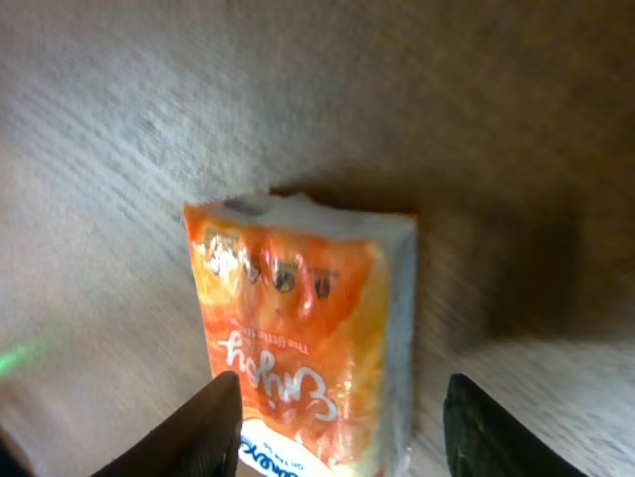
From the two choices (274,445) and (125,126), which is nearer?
(274,445)

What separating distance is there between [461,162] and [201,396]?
0.07 m

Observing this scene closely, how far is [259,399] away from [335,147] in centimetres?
6.4

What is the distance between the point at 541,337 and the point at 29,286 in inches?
9.52

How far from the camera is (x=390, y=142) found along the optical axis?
97 mm

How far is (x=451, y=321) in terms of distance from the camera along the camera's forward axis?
0.10 meters

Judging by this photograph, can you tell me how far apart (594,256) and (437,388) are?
0.05 meters

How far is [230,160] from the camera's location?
0.12 m

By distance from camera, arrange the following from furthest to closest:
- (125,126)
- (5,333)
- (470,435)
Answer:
(5,333) → (125,126) → (470,435)

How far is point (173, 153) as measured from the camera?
137 millimetres

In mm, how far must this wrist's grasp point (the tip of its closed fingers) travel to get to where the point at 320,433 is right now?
11

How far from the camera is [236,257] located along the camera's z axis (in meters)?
0.10

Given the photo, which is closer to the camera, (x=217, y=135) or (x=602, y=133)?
(x=602, y=133)

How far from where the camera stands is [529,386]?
0.10m

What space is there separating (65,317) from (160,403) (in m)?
0.07

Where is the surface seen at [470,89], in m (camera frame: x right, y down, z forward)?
(0.030, -0.030, 0.083)

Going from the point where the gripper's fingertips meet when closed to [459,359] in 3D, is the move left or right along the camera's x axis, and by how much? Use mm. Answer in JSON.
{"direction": "right", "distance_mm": 30}

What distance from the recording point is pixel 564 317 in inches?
3.45

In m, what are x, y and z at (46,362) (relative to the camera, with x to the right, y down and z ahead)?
(-0.154, 0.071, 0.253)

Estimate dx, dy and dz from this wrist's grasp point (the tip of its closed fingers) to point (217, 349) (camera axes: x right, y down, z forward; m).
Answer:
(-0.030, -0.007, 0.015)

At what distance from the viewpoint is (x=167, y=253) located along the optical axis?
15.6 cm

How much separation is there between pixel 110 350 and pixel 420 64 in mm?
188

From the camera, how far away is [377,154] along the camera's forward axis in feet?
0.33

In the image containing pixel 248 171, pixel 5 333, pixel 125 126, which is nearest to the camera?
pixel 248 171

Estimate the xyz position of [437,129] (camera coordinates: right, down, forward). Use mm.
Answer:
(26, -23, 90)

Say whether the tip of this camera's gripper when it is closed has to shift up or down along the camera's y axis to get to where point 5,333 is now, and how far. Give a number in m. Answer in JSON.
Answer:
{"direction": "down", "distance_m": 0.024}
